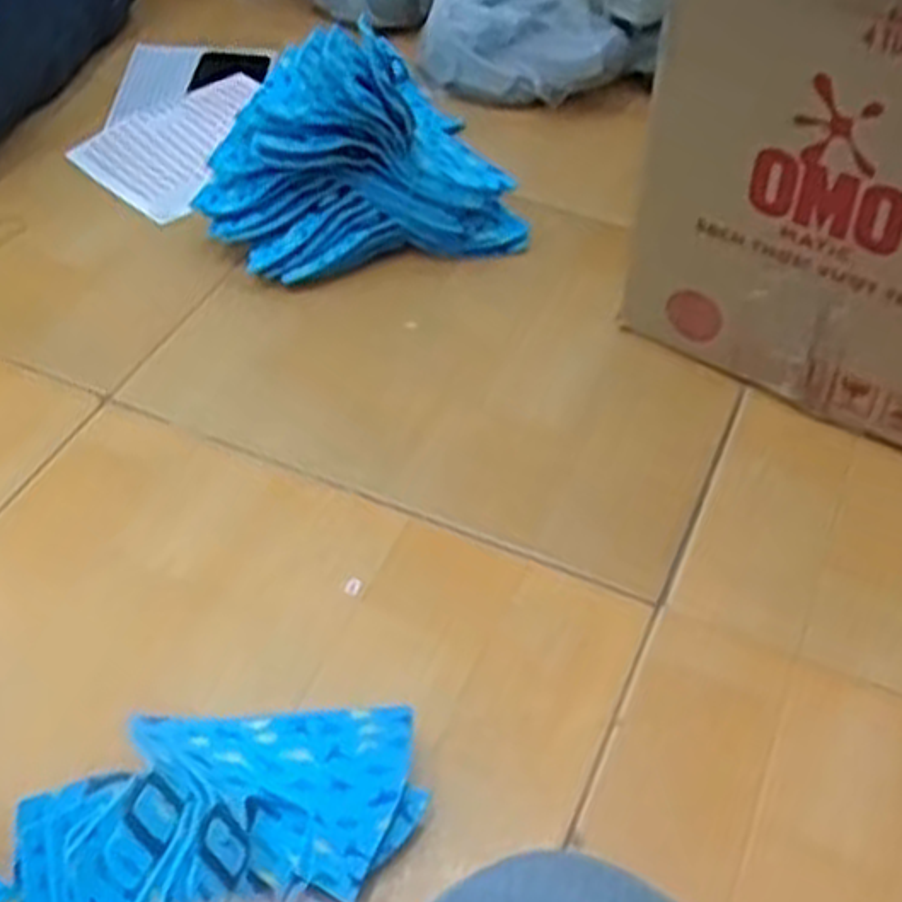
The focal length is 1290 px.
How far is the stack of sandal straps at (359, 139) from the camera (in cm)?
103.1
